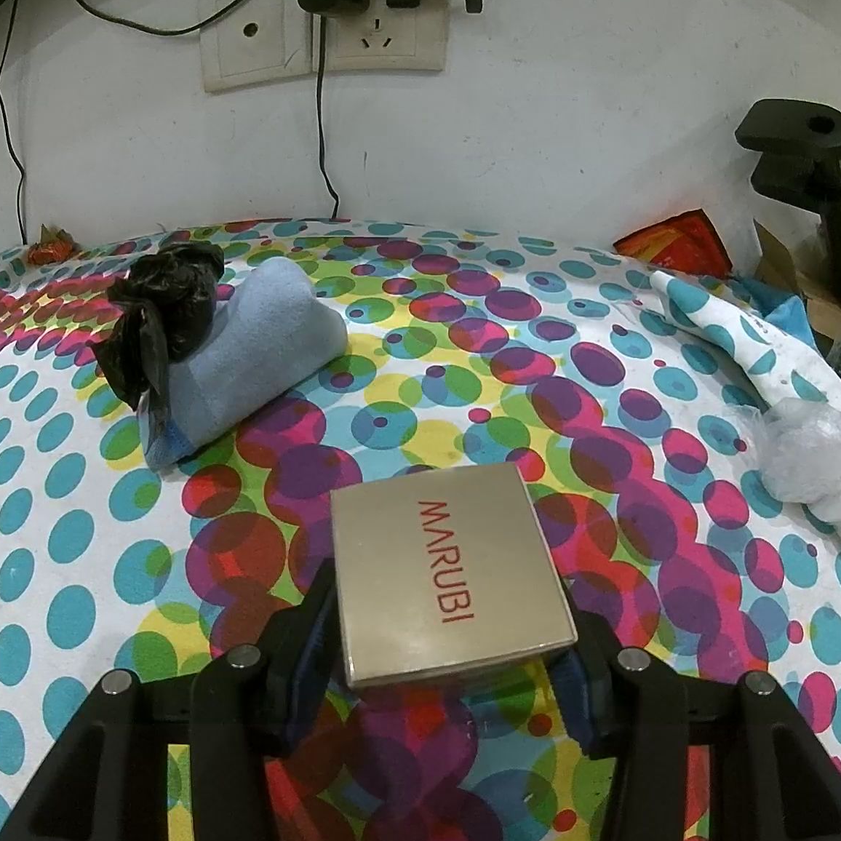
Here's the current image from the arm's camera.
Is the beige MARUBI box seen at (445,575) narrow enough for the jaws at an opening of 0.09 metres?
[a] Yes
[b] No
a

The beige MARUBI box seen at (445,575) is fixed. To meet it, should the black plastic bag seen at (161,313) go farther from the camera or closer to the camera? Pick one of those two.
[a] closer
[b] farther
a

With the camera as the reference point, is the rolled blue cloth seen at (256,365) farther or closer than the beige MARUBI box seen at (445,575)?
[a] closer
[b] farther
b

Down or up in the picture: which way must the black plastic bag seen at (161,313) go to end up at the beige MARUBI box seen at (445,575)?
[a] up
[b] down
b

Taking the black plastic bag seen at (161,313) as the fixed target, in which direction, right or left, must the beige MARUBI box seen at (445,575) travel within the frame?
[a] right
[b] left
b

